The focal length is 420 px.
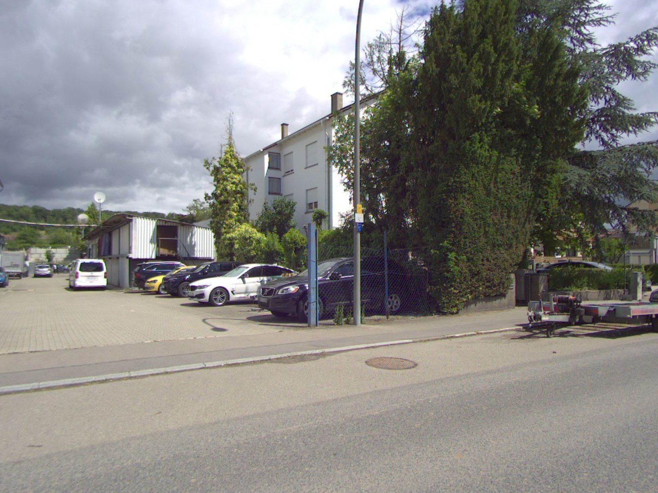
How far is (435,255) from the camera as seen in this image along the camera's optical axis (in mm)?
12073

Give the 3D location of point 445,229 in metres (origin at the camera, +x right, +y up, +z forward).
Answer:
(3.18, 0.45, 11.80)

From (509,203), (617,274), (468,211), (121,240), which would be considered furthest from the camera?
(121,240)

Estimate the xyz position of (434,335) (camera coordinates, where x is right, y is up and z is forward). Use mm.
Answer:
(2142, -1752, 8754)

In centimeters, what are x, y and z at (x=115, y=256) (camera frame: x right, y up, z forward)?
(-1640, -73, 3146)

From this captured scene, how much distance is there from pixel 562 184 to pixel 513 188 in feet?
8.14

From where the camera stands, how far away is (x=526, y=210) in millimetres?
13376

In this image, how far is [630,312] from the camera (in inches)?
386

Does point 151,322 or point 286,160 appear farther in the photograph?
point 286,160

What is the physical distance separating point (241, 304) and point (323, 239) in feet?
14.6

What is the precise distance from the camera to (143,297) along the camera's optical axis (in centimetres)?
1794

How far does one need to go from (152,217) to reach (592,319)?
2452cm

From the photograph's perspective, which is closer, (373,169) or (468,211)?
(468,211)

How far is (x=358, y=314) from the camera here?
1039cm

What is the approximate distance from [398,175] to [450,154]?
266 cm

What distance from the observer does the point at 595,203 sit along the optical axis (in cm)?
1512

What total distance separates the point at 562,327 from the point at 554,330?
2.03ft

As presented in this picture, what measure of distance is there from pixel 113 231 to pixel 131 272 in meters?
11.5

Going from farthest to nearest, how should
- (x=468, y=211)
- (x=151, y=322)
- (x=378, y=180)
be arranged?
(x=378, y=180)
(x=468, y=211)
(x=151, y=322)

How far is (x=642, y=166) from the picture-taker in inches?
567

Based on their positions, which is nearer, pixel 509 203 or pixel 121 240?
pixel 509 203

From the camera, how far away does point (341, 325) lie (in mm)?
9488

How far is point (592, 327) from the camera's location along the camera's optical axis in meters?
10.0
